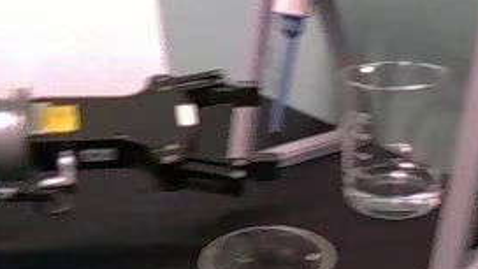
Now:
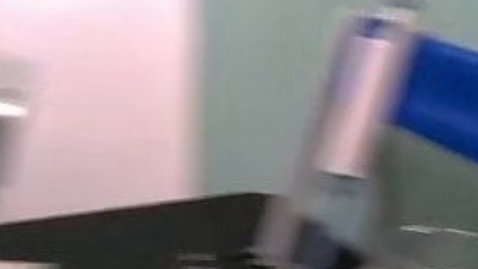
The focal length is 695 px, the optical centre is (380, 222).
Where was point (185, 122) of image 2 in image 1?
[159, 42]
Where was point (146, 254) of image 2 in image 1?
hidden
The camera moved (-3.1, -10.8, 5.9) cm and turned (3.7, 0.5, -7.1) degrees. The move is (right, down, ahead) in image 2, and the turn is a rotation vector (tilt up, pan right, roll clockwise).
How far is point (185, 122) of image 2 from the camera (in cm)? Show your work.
In image 1: (159, 42)
Lens distortion: small
Without the rotation = (159, 42) rotated by (-3.7, -0.5, 7.1) degrees = (177, 63)
Parallax in y = 63 - 122 = -59 px
Pixels from centre = 63 - 222 = -159 px
Depth = (focal length · move down - pixels from centre · move ahead) / parallax = (695 · (-10.8) - (-159) · 5.9) / (-59) = (-7506 - (-938.1)) / (-59) = -6567.9 / (-59) = 111.3 cm
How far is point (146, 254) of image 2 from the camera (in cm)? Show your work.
In image 1: hidden, so can't triangulate
Depth ≈ 69.9 cm
